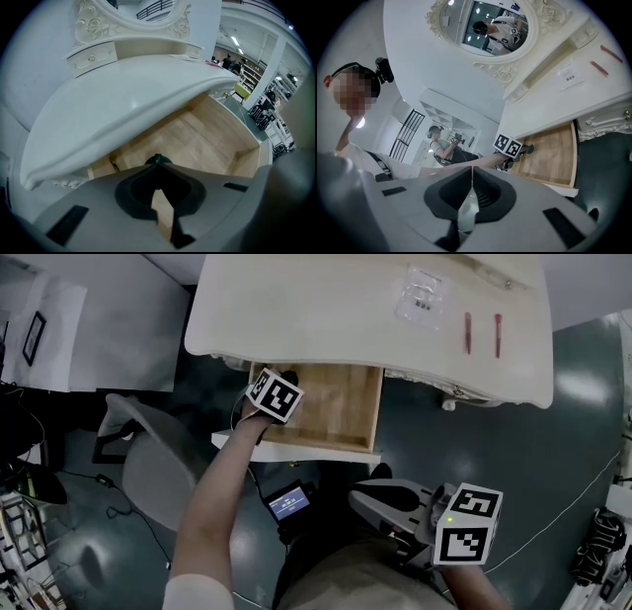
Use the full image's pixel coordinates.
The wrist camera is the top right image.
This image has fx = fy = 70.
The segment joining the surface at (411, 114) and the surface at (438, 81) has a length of 10.8 ft.
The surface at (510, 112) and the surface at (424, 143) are 11.8 ft apart.
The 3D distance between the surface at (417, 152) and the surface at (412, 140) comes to 2.0 ft.
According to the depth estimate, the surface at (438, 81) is 2.7 ft from the camera.
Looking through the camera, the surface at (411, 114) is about 9.7 ft away.
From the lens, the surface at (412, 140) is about 8.9 ft away.
